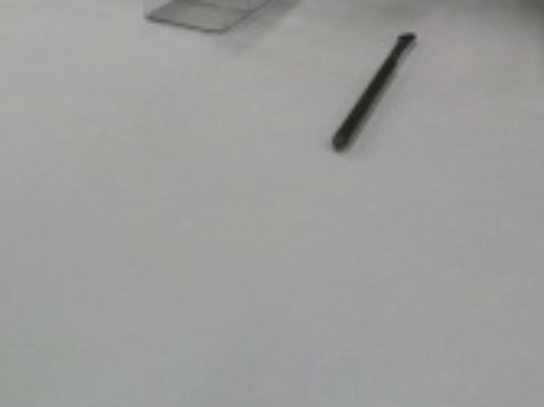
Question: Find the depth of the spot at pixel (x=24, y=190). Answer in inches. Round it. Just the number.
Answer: 11

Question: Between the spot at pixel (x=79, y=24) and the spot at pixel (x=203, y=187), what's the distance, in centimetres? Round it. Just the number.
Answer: 20

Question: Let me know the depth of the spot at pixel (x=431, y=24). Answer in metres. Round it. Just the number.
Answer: 0.47

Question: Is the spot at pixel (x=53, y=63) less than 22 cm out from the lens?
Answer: Nope.

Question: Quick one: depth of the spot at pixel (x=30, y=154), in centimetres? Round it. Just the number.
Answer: 30

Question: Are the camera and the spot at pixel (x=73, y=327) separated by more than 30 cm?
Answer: Nope.

